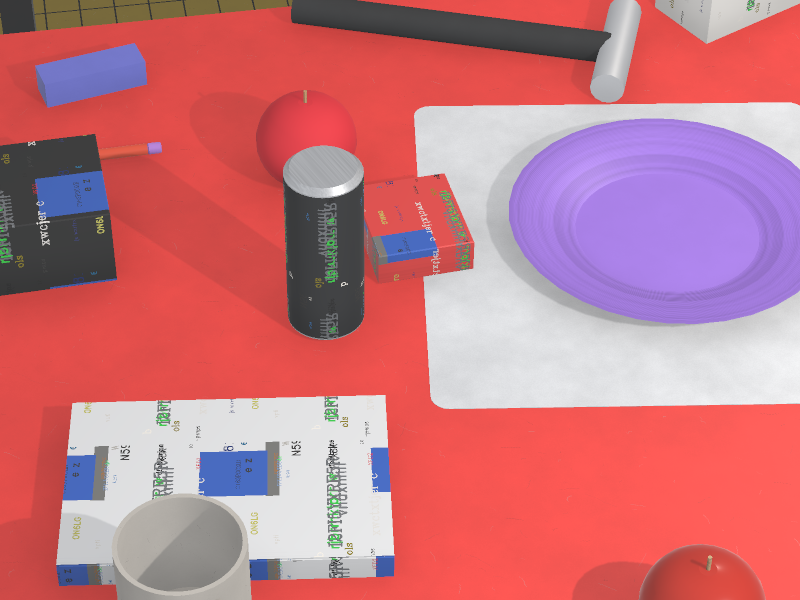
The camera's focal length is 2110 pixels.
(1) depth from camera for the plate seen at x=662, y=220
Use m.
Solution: 1.54 meters
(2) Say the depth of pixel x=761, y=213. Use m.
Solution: 1.55 meters
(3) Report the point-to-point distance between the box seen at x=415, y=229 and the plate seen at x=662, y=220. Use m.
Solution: 0.19 meters
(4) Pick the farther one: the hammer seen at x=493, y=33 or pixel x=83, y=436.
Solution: the hammer seen at x=493, y=33
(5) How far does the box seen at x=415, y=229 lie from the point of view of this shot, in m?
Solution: 1.50 meters
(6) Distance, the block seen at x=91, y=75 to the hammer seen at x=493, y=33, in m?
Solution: 0.32 meters
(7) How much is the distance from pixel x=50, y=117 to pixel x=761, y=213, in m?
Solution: 0.55 meters
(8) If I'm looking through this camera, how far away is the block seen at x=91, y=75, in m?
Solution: 1.64 meters
